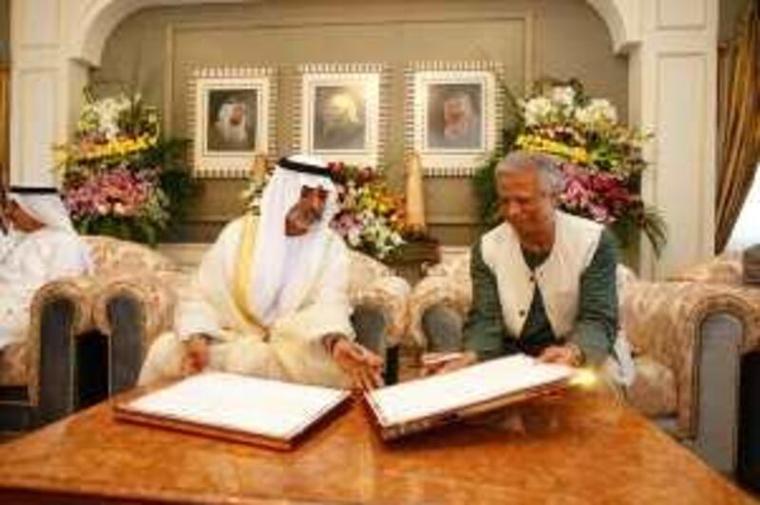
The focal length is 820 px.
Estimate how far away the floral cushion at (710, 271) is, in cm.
411.3
